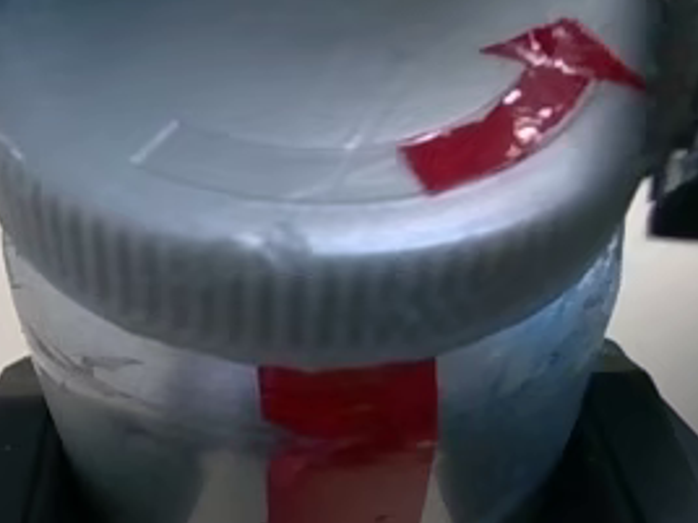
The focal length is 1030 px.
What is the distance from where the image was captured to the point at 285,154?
0.068m

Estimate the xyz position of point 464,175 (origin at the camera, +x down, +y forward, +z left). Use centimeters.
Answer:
(-0.5, 6.7, -0.7)

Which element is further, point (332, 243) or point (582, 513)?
point (582, 513)

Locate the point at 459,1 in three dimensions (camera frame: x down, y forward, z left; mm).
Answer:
(-19, 78, -8)

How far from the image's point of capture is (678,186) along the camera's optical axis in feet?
0.224

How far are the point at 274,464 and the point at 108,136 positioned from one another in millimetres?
28

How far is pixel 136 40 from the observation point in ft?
0.244

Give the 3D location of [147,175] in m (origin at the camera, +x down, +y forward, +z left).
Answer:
(-0.006, 0.066, 0.013)

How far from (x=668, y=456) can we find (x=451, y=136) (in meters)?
0.043

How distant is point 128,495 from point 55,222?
3.2cm

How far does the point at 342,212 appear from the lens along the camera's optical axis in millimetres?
65

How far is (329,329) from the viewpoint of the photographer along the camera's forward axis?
0.066m

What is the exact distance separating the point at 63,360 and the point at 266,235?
2.6 centimetres

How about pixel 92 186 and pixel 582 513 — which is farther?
pixel 582 513

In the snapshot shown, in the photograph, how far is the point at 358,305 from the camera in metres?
0.065

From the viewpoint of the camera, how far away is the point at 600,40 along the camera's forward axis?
0.249 feet

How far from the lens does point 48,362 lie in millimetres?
83

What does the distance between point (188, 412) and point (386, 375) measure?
15mm

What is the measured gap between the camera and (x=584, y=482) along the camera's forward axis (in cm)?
9.7
